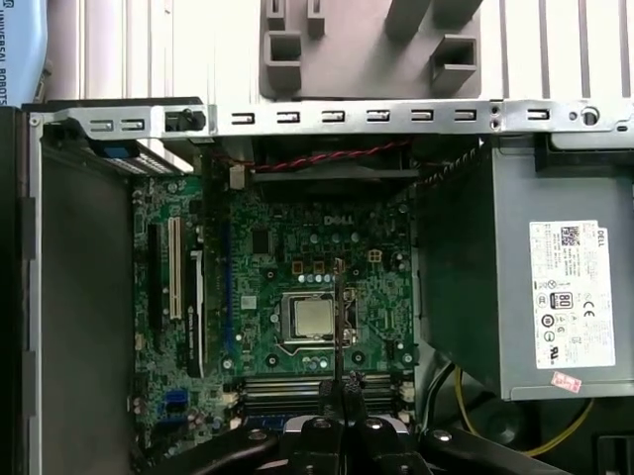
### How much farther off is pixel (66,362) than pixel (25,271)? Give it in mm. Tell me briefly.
About 52 mm.

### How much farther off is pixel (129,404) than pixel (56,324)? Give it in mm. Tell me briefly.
About 93 mm.

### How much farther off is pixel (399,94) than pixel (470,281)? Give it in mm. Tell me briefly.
About 117 mm.

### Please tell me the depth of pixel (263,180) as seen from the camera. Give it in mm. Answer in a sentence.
It's about 205 mm away.

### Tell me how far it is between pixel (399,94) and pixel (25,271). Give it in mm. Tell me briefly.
316 mm or so.

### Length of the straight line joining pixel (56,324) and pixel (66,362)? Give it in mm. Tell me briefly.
28 mm

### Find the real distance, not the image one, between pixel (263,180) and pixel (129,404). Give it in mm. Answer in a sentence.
My estimate is 243 mm.

